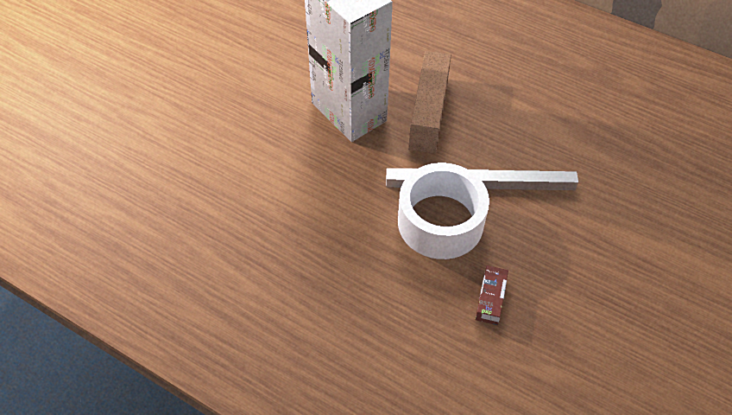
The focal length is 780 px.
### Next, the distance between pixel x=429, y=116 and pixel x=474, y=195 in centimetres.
around 12 cm

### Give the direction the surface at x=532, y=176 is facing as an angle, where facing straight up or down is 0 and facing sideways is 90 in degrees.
around 1°

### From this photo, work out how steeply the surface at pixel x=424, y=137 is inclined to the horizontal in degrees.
around 90°

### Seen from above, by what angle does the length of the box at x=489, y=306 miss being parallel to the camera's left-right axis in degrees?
around 75°

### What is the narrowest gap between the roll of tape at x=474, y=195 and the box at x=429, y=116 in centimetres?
around 5 cm

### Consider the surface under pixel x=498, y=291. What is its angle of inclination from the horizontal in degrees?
around 0°

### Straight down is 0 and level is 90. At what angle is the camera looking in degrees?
around 35°

